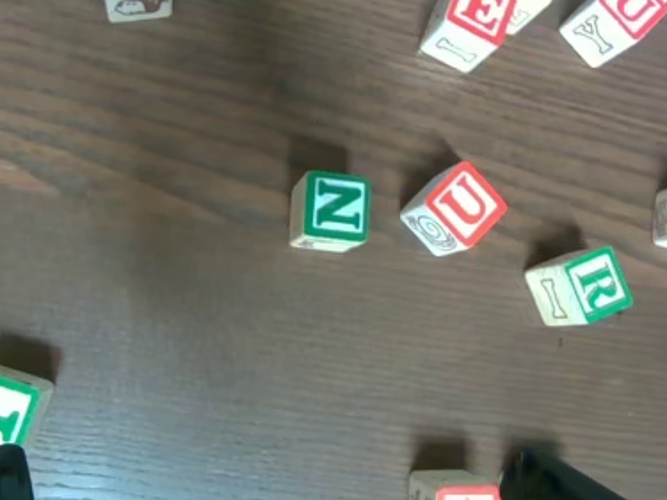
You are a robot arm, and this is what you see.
Question: Which side, right or left, should the arm veer to avoid clipping the block at [458, 209]?
[a] left [b] right
Answer: [a] left

Question: If the green-marked cube at [580, 289] tows the block at [458, 209] behind it, which way is the pair heading in the image, right or left?
[a] right [b] left
Answer: [a] right

